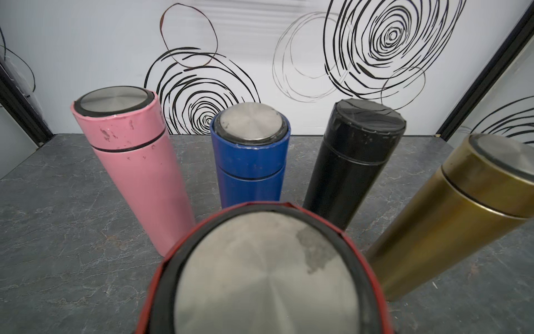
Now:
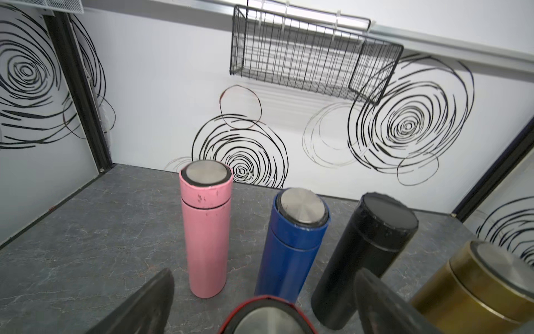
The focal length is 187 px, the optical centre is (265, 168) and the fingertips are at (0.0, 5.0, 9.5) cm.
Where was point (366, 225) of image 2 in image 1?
[341, 139]
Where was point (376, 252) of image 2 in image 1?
[355, 172]
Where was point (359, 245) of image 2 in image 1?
[335, 167]
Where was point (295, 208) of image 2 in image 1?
[241, 125]
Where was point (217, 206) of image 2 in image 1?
[139, 144]
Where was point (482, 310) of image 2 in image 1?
[479, 214]
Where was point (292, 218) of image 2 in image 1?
[234, 137]
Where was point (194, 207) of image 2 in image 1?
[107, 150]
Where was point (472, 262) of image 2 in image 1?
[472, 158]
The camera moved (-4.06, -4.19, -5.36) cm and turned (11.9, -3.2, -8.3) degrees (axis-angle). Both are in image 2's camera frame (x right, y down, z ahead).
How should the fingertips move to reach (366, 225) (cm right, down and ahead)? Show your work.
Match in image 1: (341, 139)
Lens distortion: small, but non-square pixels can throw off triangulation
Depth by eye ≈ 21.7 cm
Right of the camera ≈ 11.8 cm
Down from the camera ≈ 6.1 cm
From the fingertips = (right, down, depth) - fingertips = (11.8, 6.1, 21.7) - (0.0, 5.0, 9.5) = (11.8, 1.1, 12.2) cm
Between the fingers? no
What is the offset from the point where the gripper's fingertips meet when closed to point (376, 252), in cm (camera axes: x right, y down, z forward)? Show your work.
Match in image 1: (355, 172)
Lens distortion: small, but non-square pixels can throw off triangulation
Depth by eye ≈ 21.6 cm
Right of the camera ≈ 12.9 cm
Down from the camera ≈ 9.0 cm
From the fingertips = (right, down, depth) - fingertips = (12.9, 9.0, 21.6) - (0.0, 5.0, 9.5) = (12.9, 4.0, 12.1) cm
Between the fingers? no
